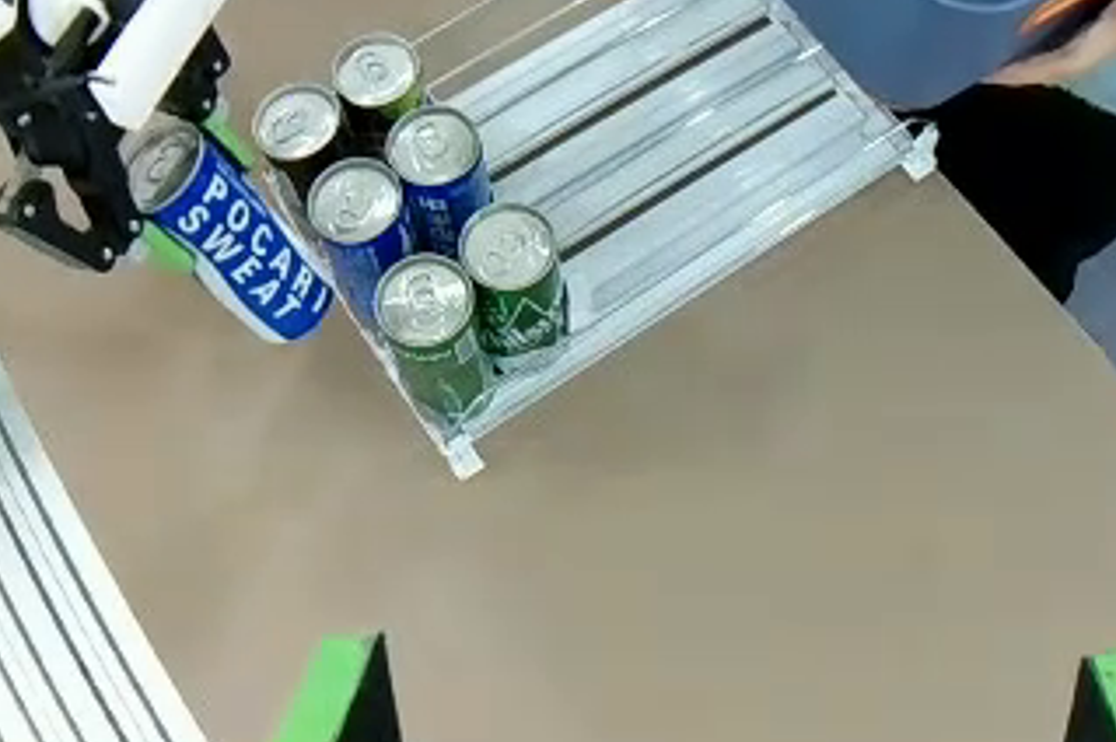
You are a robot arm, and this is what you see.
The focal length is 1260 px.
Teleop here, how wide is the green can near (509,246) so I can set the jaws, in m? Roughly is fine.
Roughly 0.05 metres.

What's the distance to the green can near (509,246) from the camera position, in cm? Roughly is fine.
Roughly 65 centimetres.

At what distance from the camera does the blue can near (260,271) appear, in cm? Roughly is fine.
Roughly 59 centimetres.

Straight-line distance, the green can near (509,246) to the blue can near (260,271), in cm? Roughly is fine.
Roughly 13 centimetres.

